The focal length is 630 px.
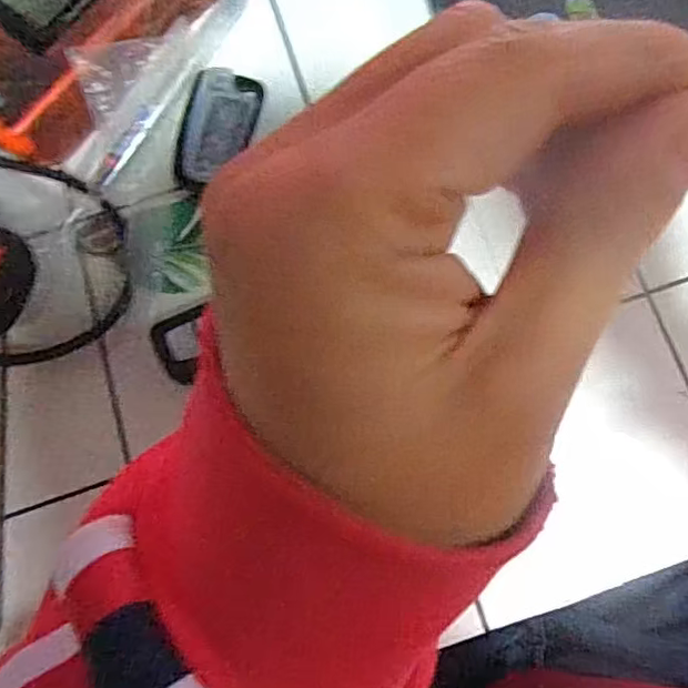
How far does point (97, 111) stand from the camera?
0.287m

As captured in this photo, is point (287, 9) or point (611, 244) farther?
point (287, 9)

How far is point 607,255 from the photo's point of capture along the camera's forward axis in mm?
86

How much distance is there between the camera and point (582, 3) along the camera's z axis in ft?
0.879

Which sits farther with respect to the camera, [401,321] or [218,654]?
[218,654]

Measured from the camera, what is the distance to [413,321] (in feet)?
0.260

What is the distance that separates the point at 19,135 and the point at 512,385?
0.278m

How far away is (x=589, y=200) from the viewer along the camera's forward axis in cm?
8.3

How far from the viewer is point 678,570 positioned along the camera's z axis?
0.332 meters

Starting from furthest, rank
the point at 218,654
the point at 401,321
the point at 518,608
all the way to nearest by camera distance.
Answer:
the point at 518,608 > the point at 218,654 > the point at 401,321

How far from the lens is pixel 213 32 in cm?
31.0

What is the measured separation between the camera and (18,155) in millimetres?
296

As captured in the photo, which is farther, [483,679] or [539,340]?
[483,679]

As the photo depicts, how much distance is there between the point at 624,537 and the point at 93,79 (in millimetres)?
297

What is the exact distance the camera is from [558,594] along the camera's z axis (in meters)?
0.249

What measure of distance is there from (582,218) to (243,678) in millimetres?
90

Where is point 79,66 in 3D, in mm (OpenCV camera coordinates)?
(-110, -119, 278)

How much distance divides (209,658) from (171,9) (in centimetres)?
28.4

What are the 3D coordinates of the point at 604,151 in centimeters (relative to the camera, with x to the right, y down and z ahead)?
(3.6, -2.6, 8.1)

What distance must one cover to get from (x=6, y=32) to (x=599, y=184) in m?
0.299

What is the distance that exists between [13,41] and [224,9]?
9.4 cm

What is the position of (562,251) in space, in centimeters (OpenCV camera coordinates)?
(3.1, -1.3, 8.4)

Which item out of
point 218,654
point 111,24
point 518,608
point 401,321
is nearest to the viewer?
point 401,321
